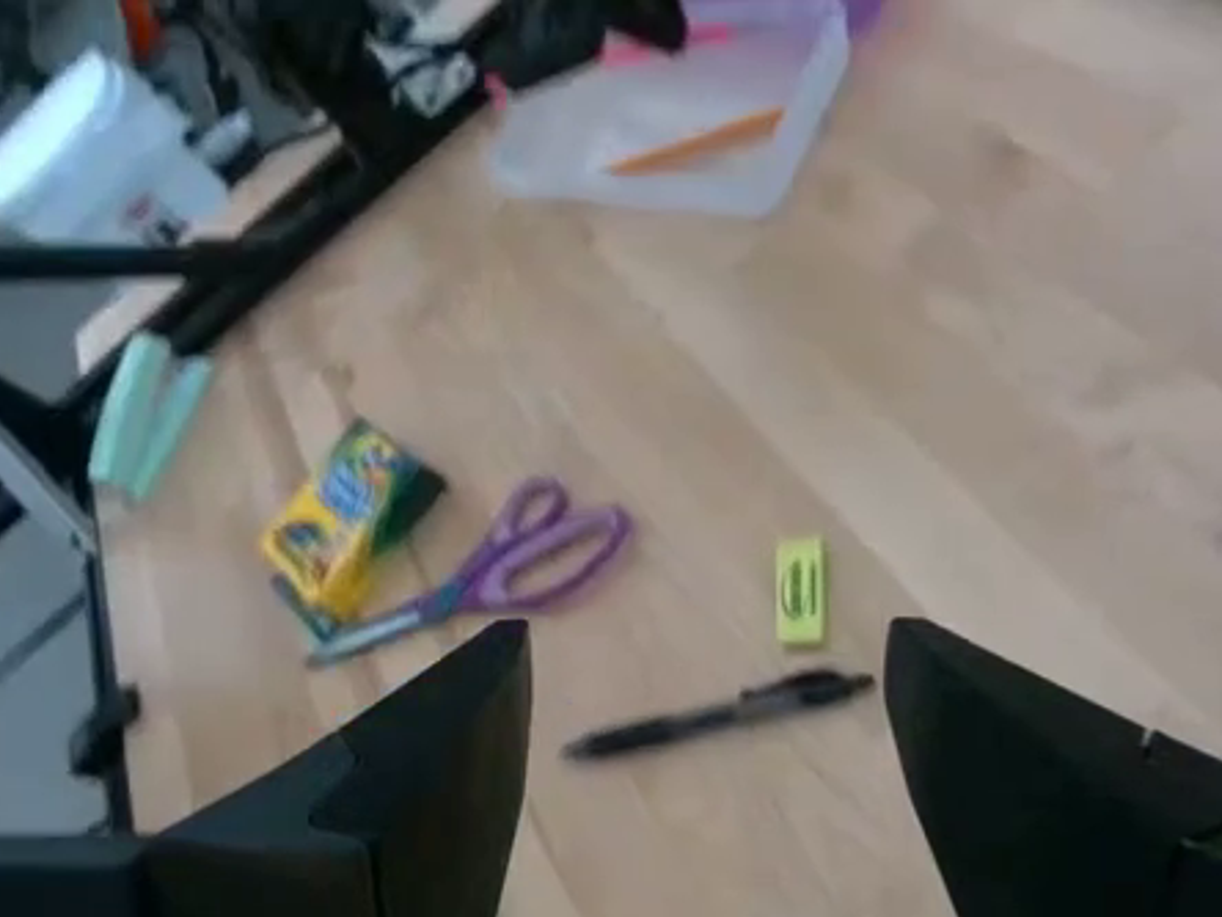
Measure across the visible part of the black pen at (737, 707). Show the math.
True size: about 13.8 cm
Edge pixels: (564, 751), (868, 675)
Apparent size = sqrt((868 - 564)^2 + (751 - 675)^2) = 313 px
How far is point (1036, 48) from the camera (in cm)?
45.4
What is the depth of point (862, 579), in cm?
37.3
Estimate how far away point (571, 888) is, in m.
0.37
